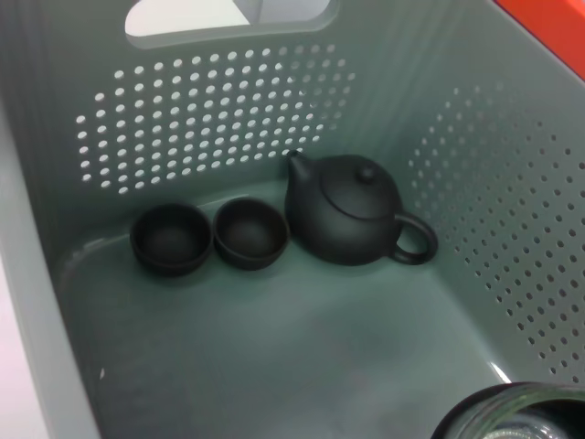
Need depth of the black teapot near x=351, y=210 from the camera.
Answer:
About 13.7 inches from the camera.
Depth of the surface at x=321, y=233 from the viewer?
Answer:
It's about 13.8 inches away.
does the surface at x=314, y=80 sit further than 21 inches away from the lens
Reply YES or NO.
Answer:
NO
